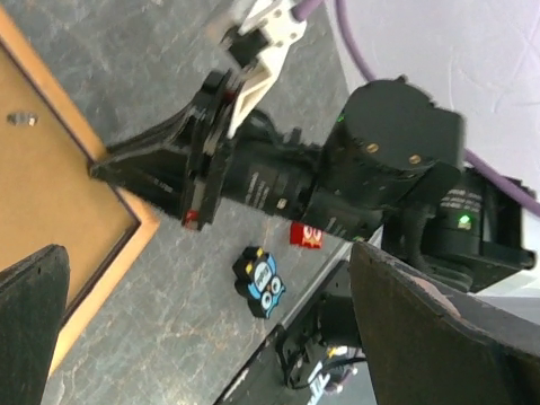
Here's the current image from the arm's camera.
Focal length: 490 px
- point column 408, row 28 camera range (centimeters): 73.2
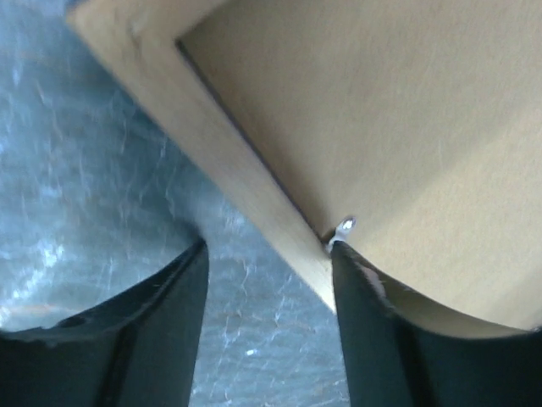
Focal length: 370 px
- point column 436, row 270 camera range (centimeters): 21.1
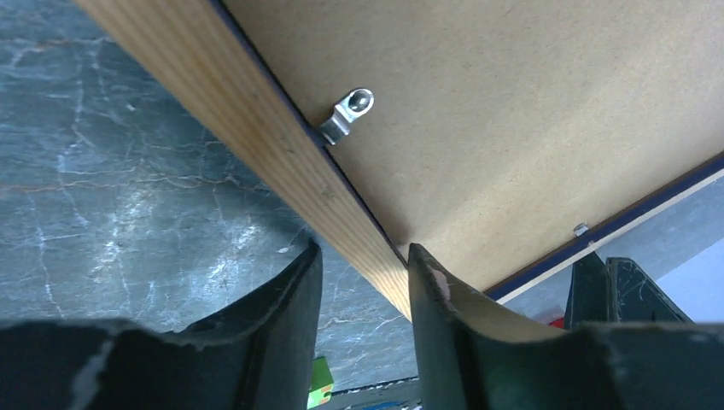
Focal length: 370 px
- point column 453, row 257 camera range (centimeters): 18.7
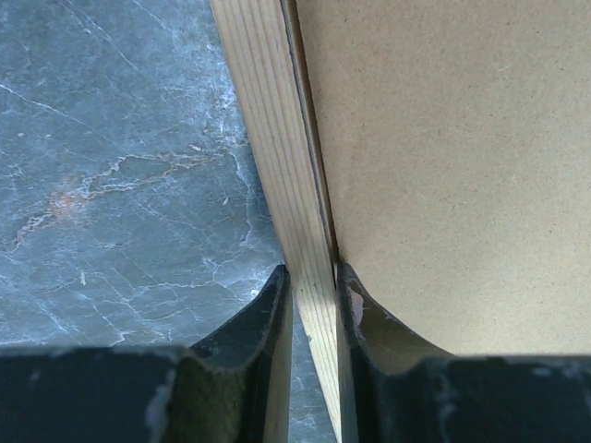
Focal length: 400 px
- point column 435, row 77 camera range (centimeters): 11.0
